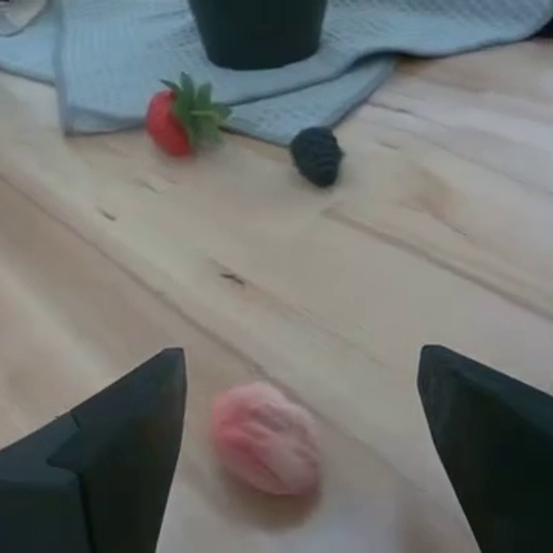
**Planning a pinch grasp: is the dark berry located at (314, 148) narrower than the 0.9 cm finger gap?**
No

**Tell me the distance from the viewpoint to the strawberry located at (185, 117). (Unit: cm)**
24.7 cm

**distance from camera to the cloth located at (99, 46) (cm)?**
38.5 cm

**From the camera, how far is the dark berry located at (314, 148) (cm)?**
22.1 cm

